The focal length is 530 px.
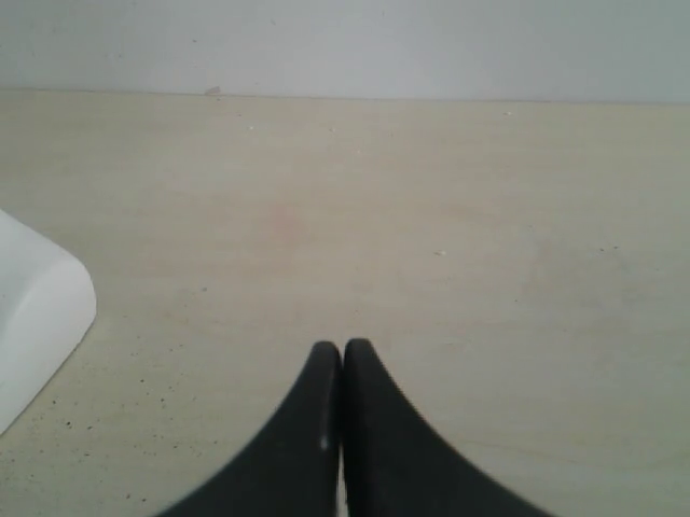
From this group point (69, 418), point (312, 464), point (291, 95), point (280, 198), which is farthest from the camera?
point (291, 95)

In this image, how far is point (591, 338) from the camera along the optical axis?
0.351m

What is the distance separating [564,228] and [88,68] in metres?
0.587

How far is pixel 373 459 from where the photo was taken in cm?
7.2

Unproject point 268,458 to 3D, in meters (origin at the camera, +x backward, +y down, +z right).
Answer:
(-0.072, 0.031, -0.010)

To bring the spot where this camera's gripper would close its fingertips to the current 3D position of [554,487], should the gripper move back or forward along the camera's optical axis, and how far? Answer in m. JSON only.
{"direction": "forward", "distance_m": 0.151}

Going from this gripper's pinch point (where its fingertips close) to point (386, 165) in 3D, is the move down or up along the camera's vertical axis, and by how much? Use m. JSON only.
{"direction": "up", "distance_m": 0.099}

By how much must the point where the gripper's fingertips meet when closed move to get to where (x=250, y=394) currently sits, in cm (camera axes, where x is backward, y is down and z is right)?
(-19.6, 6.5, -5.4)

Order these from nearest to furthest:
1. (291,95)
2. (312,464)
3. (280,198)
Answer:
1. (312,464)
2. (280,198)
3. (291,95)

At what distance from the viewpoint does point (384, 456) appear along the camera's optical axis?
0.238 ft

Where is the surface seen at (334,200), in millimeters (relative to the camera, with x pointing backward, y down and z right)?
(-485, -28, -8)

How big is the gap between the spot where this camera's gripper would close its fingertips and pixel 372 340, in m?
0.234

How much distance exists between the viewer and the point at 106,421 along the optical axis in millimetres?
303

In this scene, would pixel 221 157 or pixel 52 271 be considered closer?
pixel 52 271

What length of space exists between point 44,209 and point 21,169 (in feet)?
0.296

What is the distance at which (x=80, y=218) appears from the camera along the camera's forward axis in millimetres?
464

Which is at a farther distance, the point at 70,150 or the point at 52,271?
the point at 70,150

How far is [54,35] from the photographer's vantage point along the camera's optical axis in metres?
0.647

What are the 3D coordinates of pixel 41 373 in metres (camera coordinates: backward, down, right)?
(-0.317, 0.084, -0.178)

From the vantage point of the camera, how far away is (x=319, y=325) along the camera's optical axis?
1.182 feet

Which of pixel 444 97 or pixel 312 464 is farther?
pixel 444 97

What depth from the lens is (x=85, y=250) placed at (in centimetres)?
42.8

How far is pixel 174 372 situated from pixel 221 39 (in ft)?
1.442

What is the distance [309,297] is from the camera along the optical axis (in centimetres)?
38.2

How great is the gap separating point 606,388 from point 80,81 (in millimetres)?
676

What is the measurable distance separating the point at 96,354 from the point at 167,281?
0.074 metres

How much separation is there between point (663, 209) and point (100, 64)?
64.3 centimetres
